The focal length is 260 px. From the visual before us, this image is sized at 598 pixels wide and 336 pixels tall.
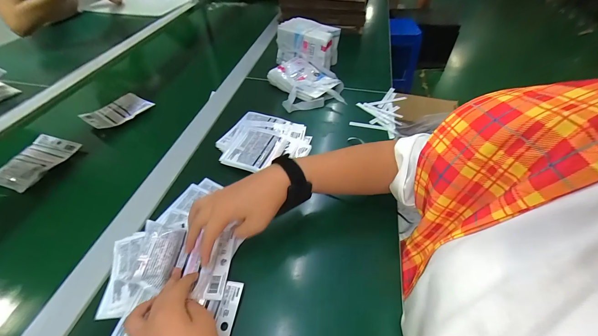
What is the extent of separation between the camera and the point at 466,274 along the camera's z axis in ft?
0.710

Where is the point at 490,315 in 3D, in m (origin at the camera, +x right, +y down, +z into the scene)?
(0.143, 0.111, 0.192)

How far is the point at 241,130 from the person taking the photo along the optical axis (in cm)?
54.6

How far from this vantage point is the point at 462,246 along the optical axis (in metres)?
0.231

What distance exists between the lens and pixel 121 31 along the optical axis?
1.140 meters

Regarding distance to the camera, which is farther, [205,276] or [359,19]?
[359,19]

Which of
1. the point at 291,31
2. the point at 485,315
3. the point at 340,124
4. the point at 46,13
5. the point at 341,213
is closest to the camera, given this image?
the point at 485,315

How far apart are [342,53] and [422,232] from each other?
0.876 meters

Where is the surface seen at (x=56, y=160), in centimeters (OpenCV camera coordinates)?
(-47.8, -1.6, 50.4)

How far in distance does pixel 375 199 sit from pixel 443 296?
0.652 feet

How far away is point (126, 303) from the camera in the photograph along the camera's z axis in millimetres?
330

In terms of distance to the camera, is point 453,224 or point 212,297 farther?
point 212,297

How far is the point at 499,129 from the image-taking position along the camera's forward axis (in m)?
0.229

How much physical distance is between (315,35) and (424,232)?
0.551 metres

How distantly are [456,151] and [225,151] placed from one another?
1.311 feet

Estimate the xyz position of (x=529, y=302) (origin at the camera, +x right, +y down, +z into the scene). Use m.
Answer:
(0.157, 0.091, 0.174)

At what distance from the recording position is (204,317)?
0.928 feet

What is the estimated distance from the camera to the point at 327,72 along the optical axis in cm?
67.9

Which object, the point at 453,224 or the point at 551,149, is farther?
the point at 453,224

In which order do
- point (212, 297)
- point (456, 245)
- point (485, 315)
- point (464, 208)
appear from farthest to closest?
point (212, 297) > point (464, 208) > point (456, 245) > point (485, 315)

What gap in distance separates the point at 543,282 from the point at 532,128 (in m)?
0.118

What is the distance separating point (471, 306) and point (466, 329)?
0.74 inches

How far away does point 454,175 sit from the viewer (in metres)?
0.263
